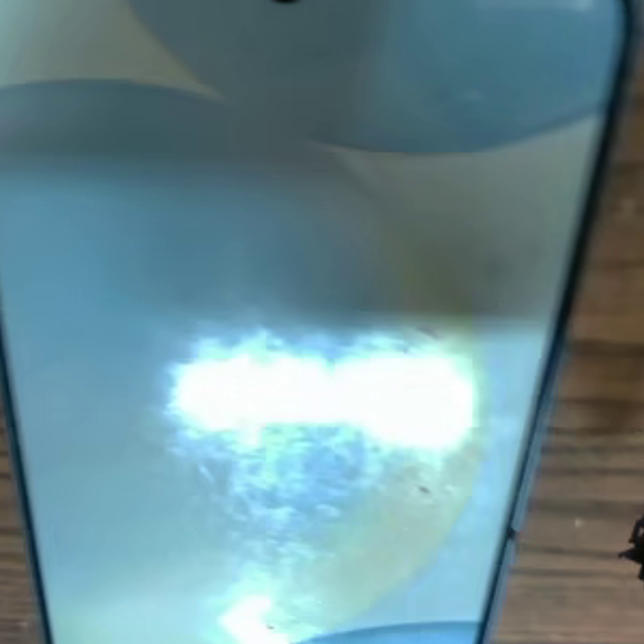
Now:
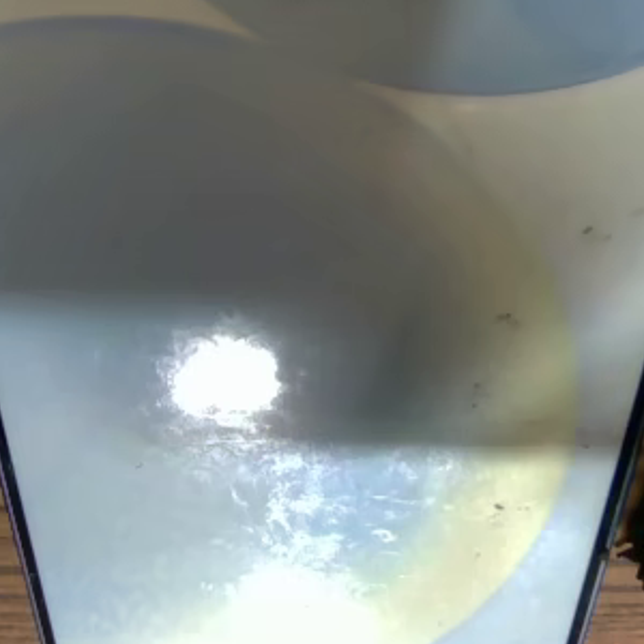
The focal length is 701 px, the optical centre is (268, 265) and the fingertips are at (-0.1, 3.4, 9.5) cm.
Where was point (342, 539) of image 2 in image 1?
[293, 512]
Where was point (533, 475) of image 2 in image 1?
[452, 464]
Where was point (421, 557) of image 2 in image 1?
[360, 530]
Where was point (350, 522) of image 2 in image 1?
[300, 497]
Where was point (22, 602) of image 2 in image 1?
[19, 561]
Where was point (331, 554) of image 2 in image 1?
[283, 525]
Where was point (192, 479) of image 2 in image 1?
[169, 456]
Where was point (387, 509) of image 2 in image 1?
[331, 487]
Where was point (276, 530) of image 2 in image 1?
[237, 501]
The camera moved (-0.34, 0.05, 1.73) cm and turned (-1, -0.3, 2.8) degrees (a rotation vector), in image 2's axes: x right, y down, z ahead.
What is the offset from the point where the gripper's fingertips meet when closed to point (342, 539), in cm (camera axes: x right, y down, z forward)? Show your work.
In image 1: (293, 512)
Lens distortion: small
Without the rotation = (293, 512) rotated by (1, 0.3, -2.8) degrees = (308, 497)
Disparity in y = 497 - 539 = -42 px
Pixels from centre = 497 - 265 = 232 px
Depth = (focal length * move down - pixels from centre * move ahead) / disparity = (701 * 0.05 - 232 * 1.73) / (-42) = (35.05 - 401.36) / (-42) = -366.31 / (-42) = 8.7 cm
Right of the camera = (x - centre x) * depth / focal length = (342 - 268) * 8.7 / 701 = 0.9 cm
Down from the camera = (y - centre y) * depth / focal length = (539 - 265) * 8.7 / 701 = 3.4 cm
From the fingertips = (right, down, depth) - fingertips = (0.9, 3.4, 8.7) - (-0.1, 3.4, 9.5) = (1.0, 0.0, -0.8) cm
Between the fingers? yes
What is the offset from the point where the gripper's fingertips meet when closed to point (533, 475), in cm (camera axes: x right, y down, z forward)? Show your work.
In image 1: (452, 464)
Lens distortion: small
Without the rotation = (452, 464) rotated by (1, 0.3, -2.8) degrees = (464, 442)
Disparity in x = 464 - 533 = -69 px
Pixels from centre = 464 - 268 = 196 px
Depth = (focal length * move right - pixels from centre * move ahead) / disparity = (701 * (-0.34) - 196 * 1.73) / (-69) = (-238.34 - 339.08) / (-69) = -577.42 / (-69) = 8.4 cm
Right of the camera = (x - centre x) * depth / focal length = (533 - 268) * 8.4 / 701 = 3.2 cm
Down from the camera = (y - centre y) * depth / focal length = (475 - 265) * 8.4 / 701 = 2.5 cm
From the fingertips = (right, down, depth) - fingertips = (3.2, 2.5, 8.4) - (-0.1, 3.4, 9.5) = (3.3, -0.9, -1.1) cm
Between the fingers? maybe
